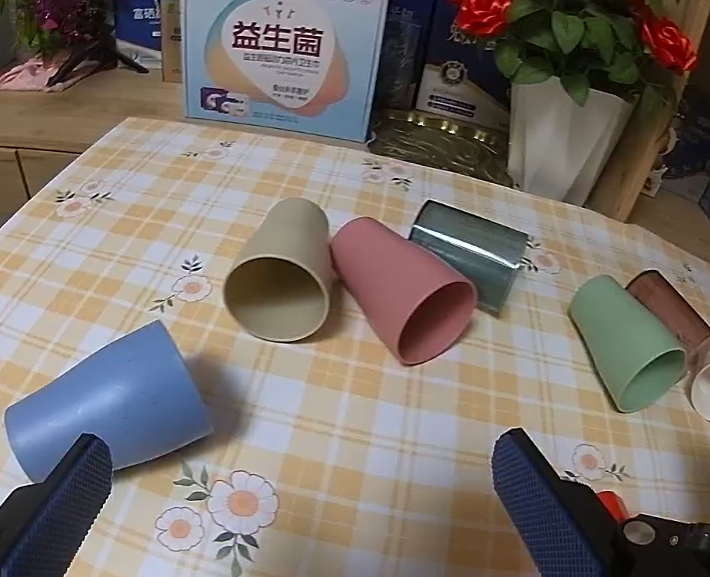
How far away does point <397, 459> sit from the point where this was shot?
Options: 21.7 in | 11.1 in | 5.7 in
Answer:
11.1 in
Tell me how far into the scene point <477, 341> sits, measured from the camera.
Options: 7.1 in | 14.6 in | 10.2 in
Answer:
14.6 in
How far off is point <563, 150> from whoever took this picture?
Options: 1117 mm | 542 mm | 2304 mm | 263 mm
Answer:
542 mm
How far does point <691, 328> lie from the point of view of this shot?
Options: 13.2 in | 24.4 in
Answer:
13.2 in
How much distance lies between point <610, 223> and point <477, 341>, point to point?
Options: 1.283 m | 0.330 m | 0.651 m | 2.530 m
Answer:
0.330 m
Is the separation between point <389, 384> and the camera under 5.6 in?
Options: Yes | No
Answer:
No
